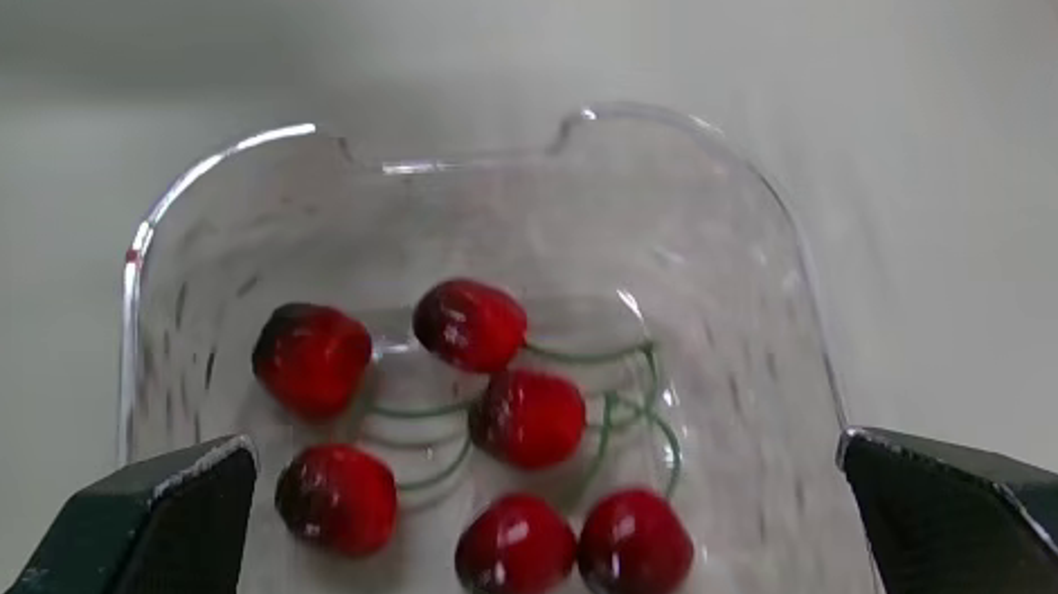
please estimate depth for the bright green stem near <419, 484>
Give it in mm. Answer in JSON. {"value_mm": 249}
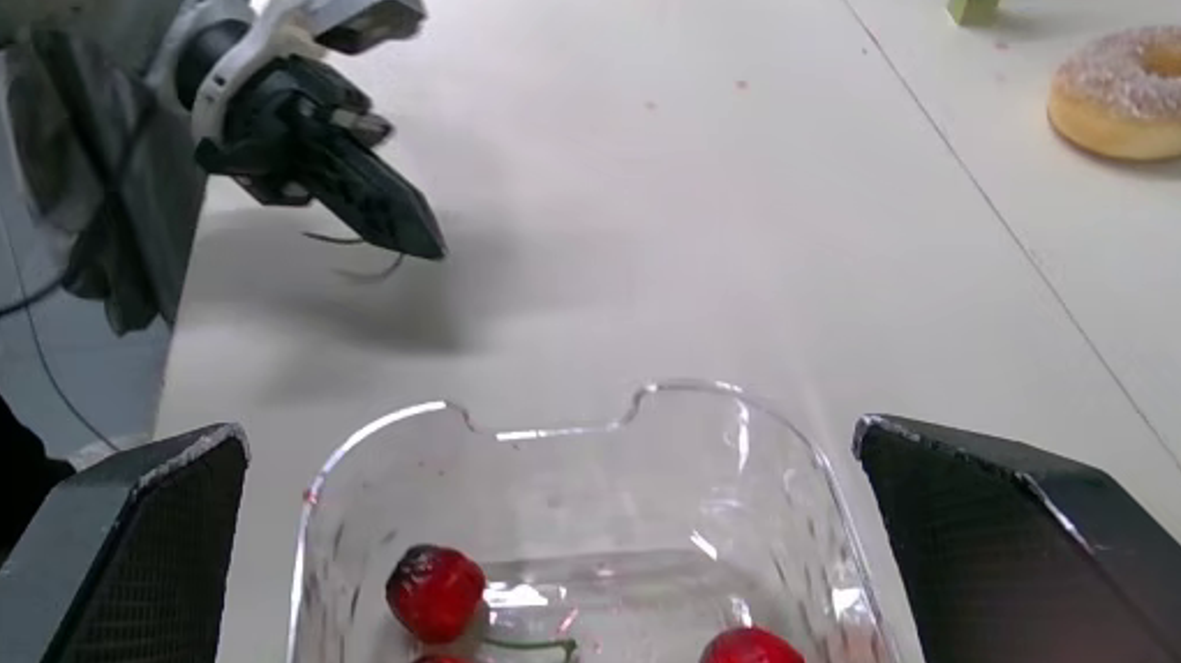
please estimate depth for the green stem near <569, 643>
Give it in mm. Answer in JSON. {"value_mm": 299}
